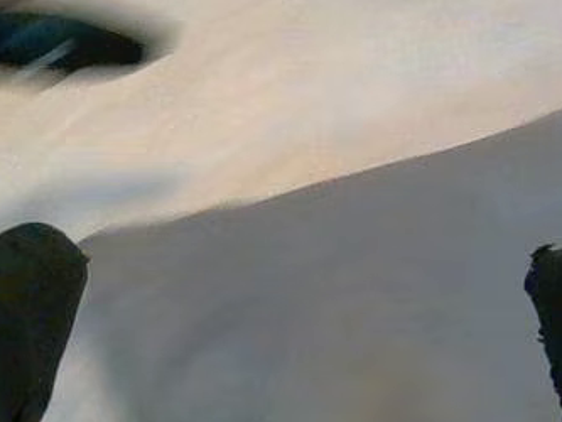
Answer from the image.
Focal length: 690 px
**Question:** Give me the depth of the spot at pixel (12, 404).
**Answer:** The depth of the spot at pixel (12, 404) is 8 cm.

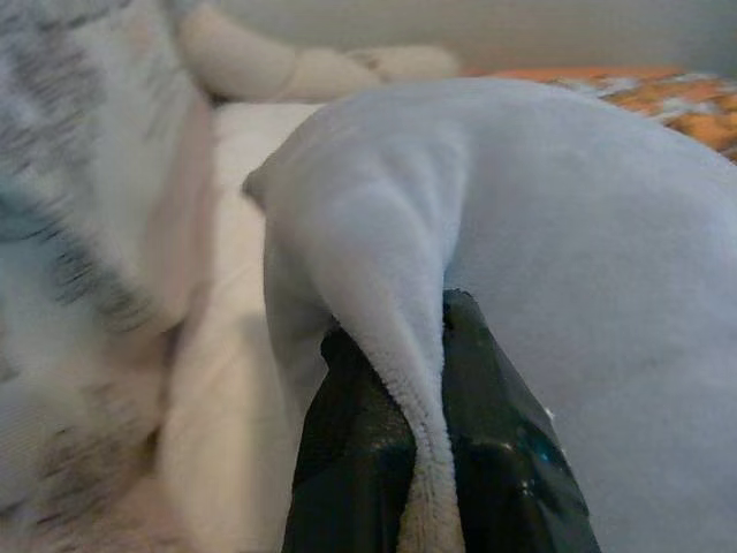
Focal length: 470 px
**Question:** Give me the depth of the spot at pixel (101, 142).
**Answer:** The depth of the spot at pixel (101, 142) is 42 cm.

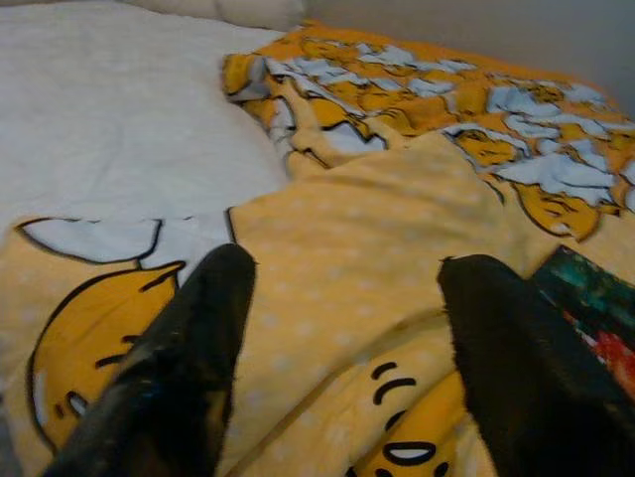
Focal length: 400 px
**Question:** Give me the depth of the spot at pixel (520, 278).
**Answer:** The depth of the spot at pixel (520, 278) is 9 cm.

